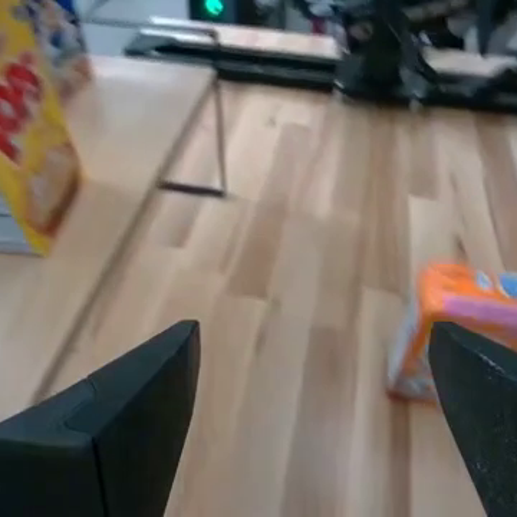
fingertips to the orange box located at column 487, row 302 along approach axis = 159 millimeters.
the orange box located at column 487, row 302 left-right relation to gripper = Right.
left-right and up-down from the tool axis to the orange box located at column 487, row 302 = Right: 115 millimeters, then down: 63 millimeters.
